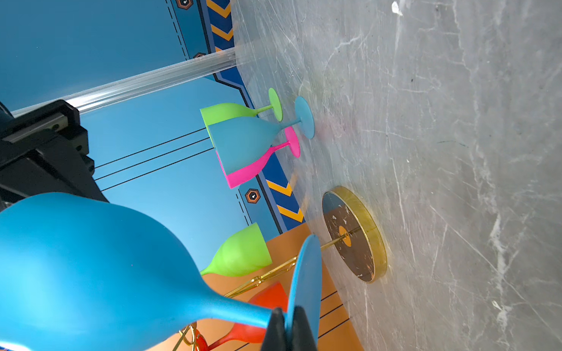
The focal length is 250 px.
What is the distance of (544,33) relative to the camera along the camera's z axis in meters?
0.127

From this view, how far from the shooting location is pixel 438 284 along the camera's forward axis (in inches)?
10.86

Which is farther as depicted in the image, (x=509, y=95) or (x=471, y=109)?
(x=471, y=109)

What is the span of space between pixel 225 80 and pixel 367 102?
2.373ft

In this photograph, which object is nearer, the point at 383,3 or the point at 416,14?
the point at 416,14

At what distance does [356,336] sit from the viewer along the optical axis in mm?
695

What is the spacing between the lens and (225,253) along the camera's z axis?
0.470m

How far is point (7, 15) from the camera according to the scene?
0.559 m

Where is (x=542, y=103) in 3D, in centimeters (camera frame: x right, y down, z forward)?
(14.6, -3.8, 13.7)

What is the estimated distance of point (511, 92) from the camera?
14.9cm

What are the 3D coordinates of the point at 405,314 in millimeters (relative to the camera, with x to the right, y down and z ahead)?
(183, 190, 368)

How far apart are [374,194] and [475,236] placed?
133 millimetres

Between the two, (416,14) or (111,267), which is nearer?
(111,267)

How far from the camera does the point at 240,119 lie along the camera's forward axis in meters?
0.414

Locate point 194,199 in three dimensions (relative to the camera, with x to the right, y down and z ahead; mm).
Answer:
(-259, 67, 776)

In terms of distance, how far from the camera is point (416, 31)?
0.194 m

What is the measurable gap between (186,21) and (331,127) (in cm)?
60.6

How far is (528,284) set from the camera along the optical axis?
0.181m

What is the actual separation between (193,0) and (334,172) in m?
0.607

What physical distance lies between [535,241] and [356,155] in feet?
0.657

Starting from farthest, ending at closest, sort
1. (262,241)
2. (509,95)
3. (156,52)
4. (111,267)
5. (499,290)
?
1. (156,52)
2. (262,241)
3. (499,290)
4. (509,95)
5. (111,267)

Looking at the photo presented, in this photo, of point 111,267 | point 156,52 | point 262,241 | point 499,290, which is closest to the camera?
point 111,267

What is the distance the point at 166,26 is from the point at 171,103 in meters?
0.216
